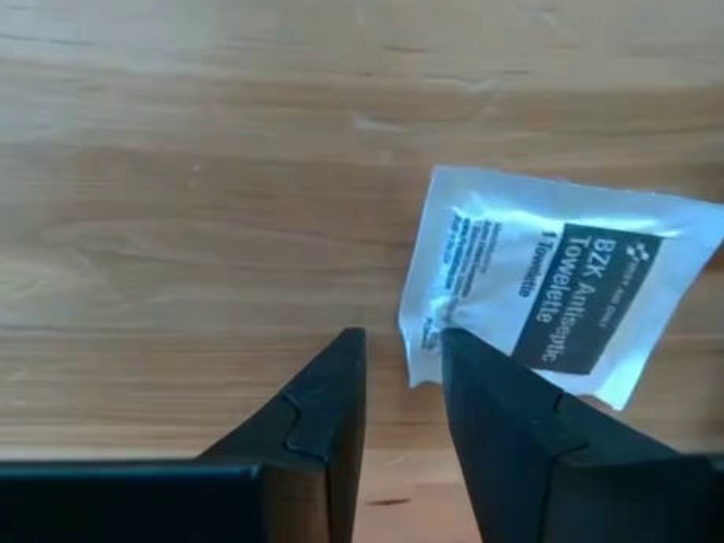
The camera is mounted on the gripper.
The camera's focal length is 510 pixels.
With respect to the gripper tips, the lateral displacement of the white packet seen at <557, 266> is 1.1 inches to the right.
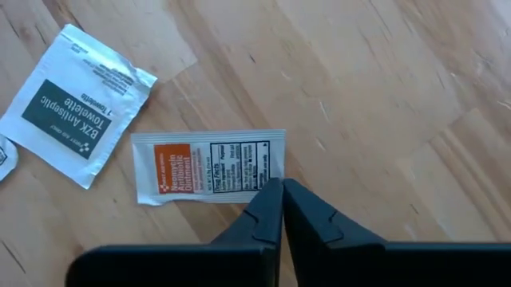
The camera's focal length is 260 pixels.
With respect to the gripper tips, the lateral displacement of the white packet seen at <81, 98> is 3.5 inches to the left.
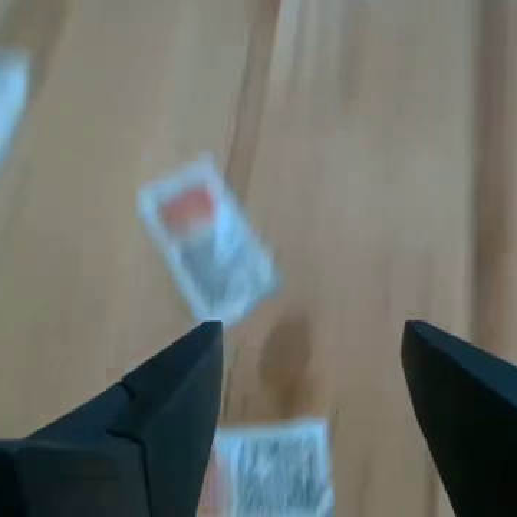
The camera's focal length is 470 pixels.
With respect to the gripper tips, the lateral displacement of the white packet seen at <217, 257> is 1.3 inches to the left.
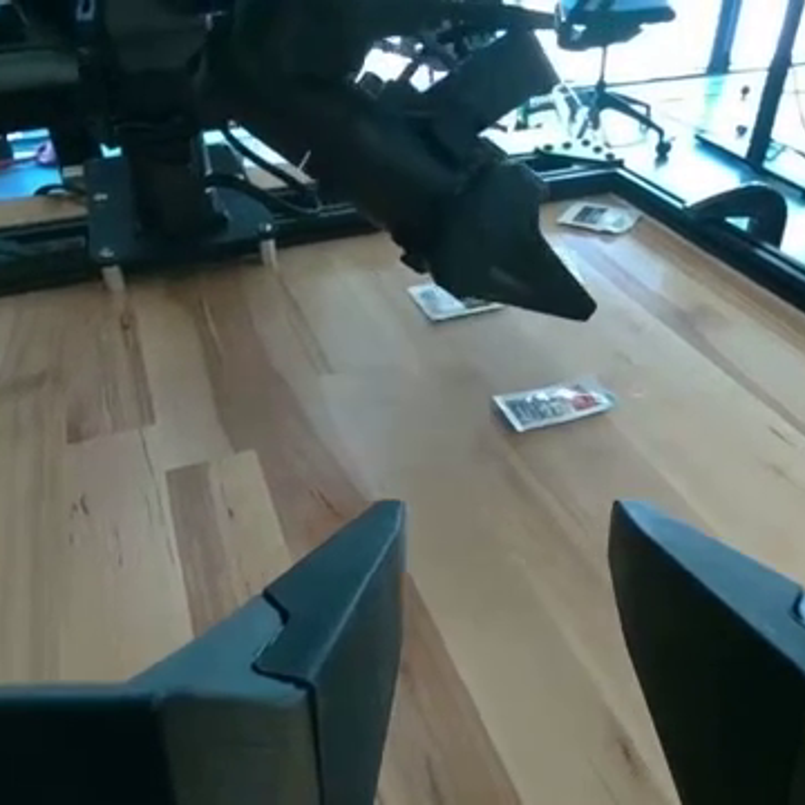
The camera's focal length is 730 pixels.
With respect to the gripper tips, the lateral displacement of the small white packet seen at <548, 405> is 1.6 inches to the right.
